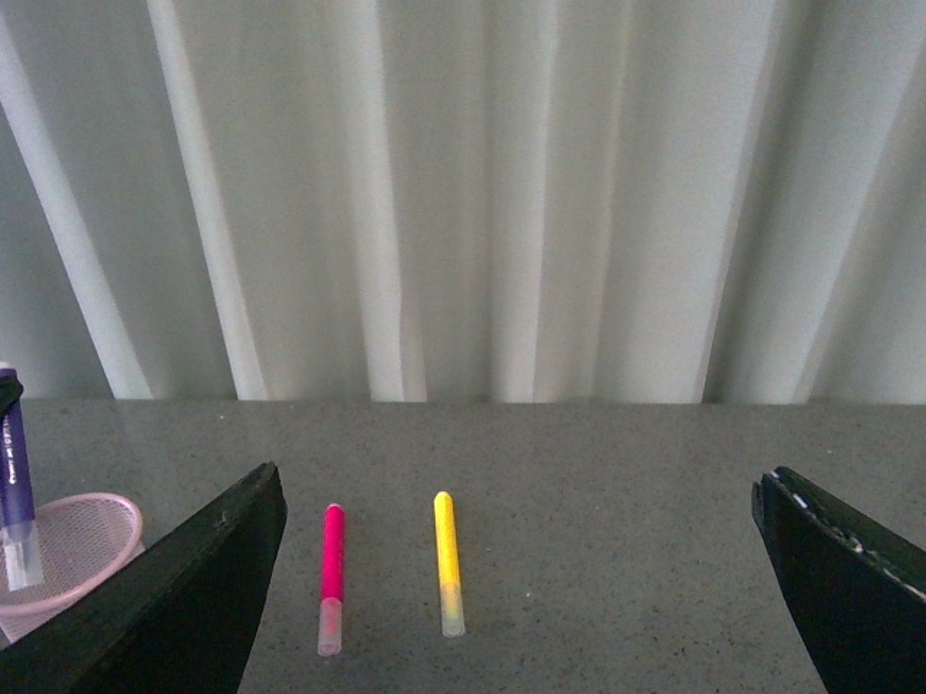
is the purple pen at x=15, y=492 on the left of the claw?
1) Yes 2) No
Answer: 1) Yes
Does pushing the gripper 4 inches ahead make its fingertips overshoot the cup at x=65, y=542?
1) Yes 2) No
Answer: 2) No
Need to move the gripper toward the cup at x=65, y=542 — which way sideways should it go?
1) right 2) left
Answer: 2) left
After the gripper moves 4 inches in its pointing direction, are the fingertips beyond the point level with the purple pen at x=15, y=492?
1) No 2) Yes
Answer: 1) No
